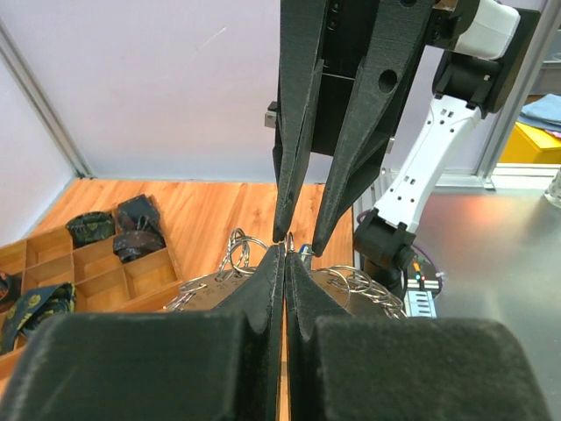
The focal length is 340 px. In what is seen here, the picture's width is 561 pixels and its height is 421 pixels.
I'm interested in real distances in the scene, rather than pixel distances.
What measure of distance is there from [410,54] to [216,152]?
29.43 inches

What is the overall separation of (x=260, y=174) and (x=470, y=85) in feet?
1.760

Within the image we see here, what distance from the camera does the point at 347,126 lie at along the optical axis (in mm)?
146

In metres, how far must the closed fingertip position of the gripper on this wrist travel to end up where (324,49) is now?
0.101

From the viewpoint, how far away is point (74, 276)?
0.615 metres

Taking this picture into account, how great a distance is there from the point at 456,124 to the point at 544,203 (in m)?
0.414

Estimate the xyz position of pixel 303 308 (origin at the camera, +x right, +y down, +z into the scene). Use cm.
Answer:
(0.4, 2.3, 8.3)

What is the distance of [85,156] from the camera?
35.42 inches

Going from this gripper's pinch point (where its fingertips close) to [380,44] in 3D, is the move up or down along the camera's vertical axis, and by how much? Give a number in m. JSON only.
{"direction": "up", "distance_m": 0.088}

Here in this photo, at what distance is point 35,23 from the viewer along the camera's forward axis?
67.3 centimetres

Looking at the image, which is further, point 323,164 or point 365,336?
point 323,164

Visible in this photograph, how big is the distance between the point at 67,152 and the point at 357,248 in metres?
0.786

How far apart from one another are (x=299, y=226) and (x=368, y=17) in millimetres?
577

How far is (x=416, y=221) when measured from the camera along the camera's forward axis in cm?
49.9

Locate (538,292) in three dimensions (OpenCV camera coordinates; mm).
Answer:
(427, 133, 571)

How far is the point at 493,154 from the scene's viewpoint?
743 millimetres

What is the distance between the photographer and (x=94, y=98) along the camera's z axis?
30.59 inches

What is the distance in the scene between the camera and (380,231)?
0.507 metres

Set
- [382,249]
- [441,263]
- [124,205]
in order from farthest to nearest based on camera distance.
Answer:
[124,205], [441,263], [382,249]

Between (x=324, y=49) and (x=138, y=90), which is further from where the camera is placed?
(x=138, y=90)

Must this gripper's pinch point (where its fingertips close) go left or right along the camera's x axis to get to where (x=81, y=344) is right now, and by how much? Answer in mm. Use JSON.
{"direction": "left", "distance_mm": 19}

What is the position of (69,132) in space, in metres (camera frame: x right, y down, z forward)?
(-0.542, -0.205, 0.850)

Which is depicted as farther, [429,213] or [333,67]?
[429,213]

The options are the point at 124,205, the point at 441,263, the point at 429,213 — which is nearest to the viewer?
the point at 441,263

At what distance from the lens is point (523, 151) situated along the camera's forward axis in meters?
1.068

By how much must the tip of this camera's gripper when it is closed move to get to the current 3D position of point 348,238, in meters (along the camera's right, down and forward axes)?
(0.126, 0.031, 0.537)

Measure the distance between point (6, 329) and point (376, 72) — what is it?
67.0 centimetres
